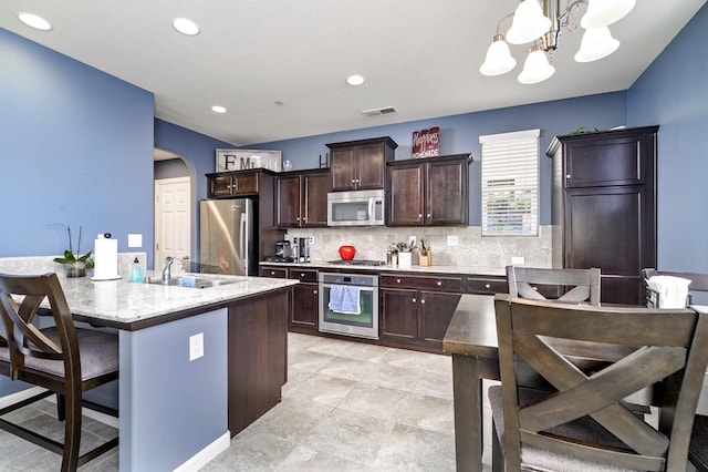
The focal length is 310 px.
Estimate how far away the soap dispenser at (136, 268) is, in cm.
227.7
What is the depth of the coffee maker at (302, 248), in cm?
479.7
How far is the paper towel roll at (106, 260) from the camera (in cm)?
231.1
